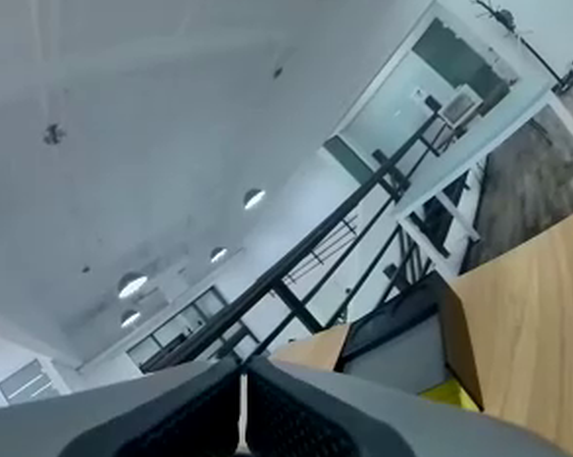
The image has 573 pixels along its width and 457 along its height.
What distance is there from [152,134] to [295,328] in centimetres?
682.8

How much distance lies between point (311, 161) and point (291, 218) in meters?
1.704

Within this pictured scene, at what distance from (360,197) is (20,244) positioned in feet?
14.312

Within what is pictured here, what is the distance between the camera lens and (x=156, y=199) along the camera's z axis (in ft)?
17.073

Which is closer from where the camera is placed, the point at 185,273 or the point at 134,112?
the point at 134,112

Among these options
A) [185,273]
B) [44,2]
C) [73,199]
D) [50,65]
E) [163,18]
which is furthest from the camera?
[185,273]

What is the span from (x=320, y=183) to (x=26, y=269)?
19.927ft

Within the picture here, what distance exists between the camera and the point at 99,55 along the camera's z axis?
2248mm

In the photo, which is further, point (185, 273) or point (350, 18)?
point (185, 273)

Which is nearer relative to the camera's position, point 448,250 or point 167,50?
point 448,250

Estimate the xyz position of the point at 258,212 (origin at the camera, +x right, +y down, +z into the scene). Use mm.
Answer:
(-787, -436, 8238)

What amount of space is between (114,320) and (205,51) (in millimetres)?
6572

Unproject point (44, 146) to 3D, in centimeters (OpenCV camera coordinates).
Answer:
(-258.2, -88.2, 248.8)

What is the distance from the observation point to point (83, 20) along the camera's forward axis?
184.5 cm

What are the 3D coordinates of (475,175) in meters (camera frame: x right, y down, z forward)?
(2.333, -0.620, 3.383)

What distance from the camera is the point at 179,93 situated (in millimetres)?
3597

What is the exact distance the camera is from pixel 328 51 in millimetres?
4854

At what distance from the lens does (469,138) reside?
1901mm

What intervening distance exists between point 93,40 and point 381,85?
564.7 cm

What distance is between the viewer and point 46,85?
201.3cm

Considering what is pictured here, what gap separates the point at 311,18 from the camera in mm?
4452

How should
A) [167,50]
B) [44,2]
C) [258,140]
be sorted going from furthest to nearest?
[258,140]
[167,50]
[44,2]

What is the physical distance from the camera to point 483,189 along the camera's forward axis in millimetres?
3247
